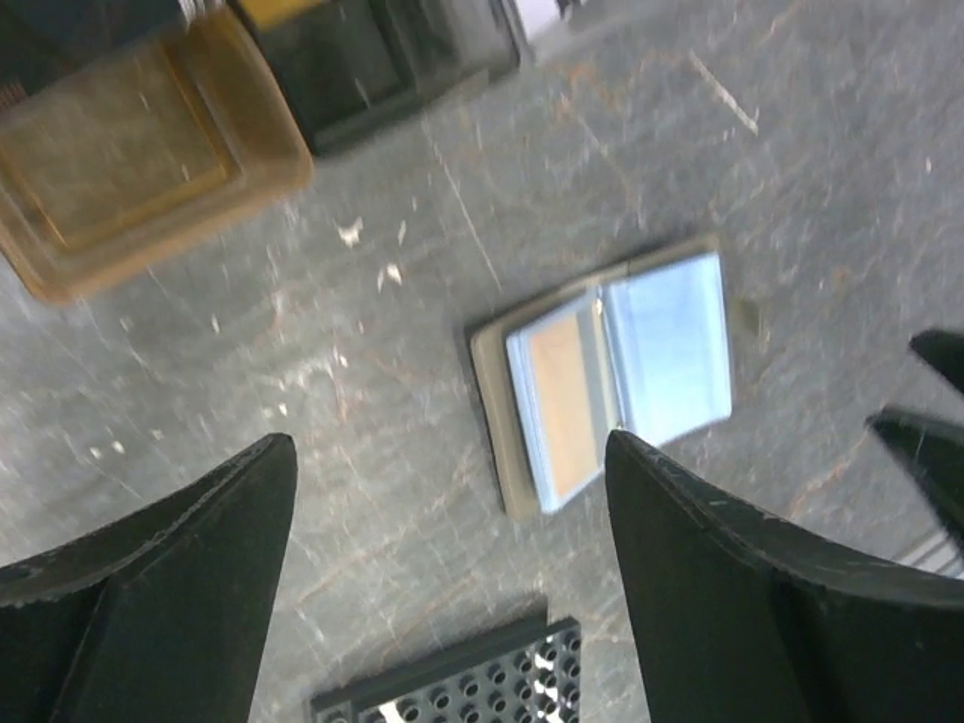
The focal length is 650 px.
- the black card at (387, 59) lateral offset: left 24 mm
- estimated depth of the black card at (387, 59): 254 mm
